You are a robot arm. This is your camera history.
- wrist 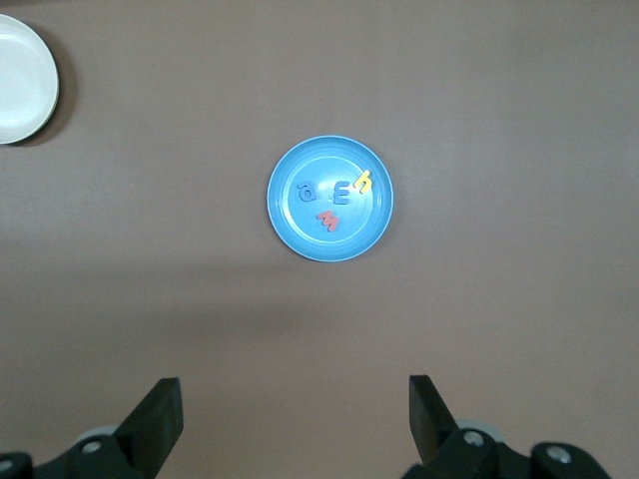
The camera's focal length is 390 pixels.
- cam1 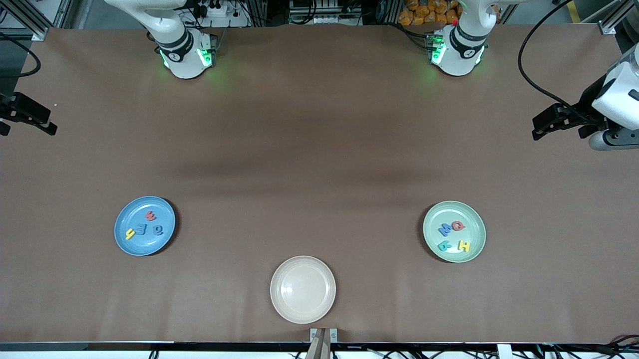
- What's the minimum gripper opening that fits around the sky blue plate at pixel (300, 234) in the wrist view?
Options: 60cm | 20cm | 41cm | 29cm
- 20cm
